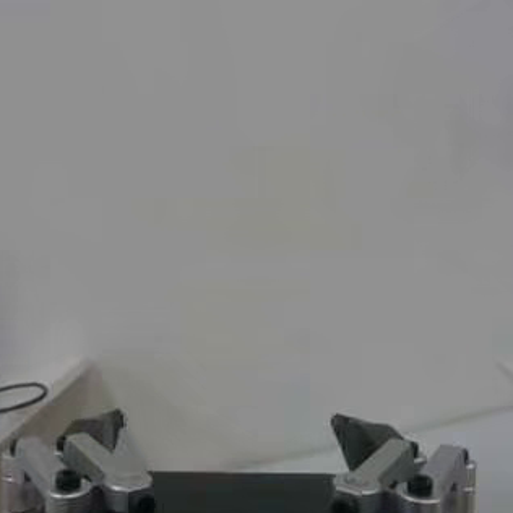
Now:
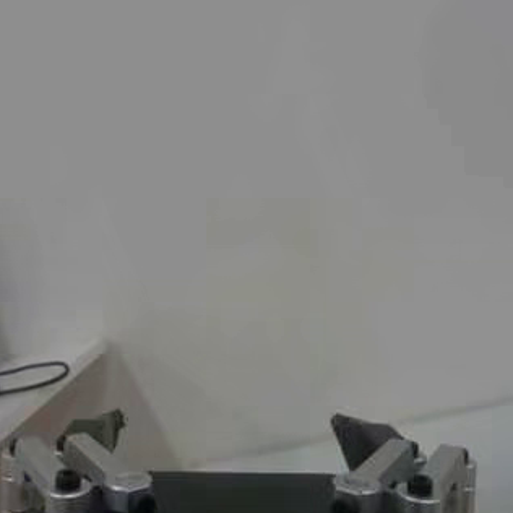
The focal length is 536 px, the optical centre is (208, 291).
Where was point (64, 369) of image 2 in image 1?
[42, 390]
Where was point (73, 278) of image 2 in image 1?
[54, 300]
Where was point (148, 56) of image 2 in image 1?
[126, 88]
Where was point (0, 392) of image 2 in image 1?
out of view
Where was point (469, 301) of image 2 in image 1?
[433, 323]
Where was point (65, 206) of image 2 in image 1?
[46, 231]
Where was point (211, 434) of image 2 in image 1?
[188, 451]
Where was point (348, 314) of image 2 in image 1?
[317, 335]
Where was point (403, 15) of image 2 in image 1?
[366, 53]
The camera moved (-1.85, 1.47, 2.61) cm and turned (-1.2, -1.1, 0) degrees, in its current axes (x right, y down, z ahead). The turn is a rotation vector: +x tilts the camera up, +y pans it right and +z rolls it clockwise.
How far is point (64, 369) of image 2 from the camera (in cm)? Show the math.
Same point in image 1: (42, 390)
Lens distortion: small
Without the rotation = (42, 390) rotated by (1.2, 1.1, 0) degrees = (54, 378)
Shift in x = 54 - 64 = -10 px
Pixels from centre = 54 - 208 = -154 px
Depth = (focal length * move right - pixels from centre * move ahead) / shift = (536 * (-1.85) - (-154) * 2.61) / (-10) = (-991.6 - (-401.94)) / (-10) = -589.66 / (-10) = 59.0 cm
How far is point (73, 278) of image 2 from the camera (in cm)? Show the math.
Same point in image 1: (54, 300)
Lens distortion: small
Without the rotation = (54, 300) rotated by (1.2, 1.1, 0) degrees = (65, 289)
Shift in y = 289 - 278 = 11 px
Pixels from centre = 289 - 291 = -2 px
Depth = (focal length * move down - pixels from centre * move ahead) / shift = (536 * 1.47 - (-2) * 2.61) / 11 = (787.92 - (-5.22)) / 11 = 793.14 / 11 = 72.1 cm
